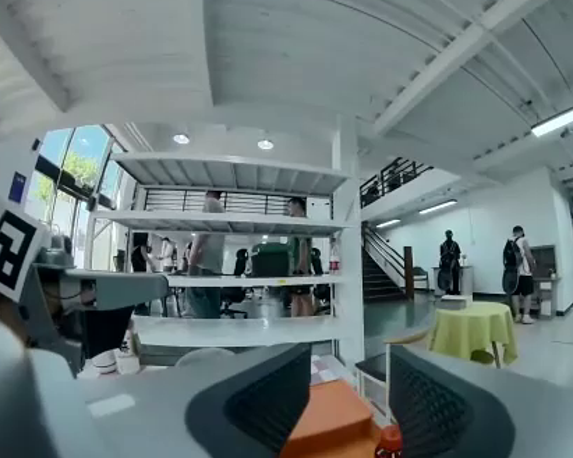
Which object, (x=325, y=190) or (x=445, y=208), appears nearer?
(x=325, y=190)

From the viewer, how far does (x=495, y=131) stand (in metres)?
1.78

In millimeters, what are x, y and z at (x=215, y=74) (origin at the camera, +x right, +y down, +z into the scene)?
(-773, -1494, 1880)

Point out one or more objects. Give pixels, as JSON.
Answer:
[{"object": "box", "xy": [321, 446]}]

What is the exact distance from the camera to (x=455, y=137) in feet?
7.14

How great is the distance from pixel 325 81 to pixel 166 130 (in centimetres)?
663.2

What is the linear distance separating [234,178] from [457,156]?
10.714 feet

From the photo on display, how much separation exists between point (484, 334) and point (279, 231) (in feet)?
6.04

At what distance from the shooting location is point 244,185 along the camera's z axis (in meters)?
2.01

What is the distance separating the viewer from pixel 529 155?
6.029 feet

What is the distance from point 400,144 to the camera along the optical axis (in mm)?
2354

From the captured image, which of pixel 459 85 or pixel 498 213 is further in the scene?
pixel 498 213

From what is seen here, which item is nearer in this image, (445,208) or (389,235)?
(445,208)

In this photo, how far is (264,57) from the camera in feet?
5.47

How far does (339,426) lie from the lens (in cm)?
23.3

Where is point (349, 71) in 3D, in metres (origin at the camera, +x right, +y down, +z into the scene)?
(0.498, -1.506, 1.686)

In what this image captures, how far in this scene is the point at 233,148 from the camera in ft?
23.71

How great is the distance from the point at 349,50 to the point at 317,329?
2.35m
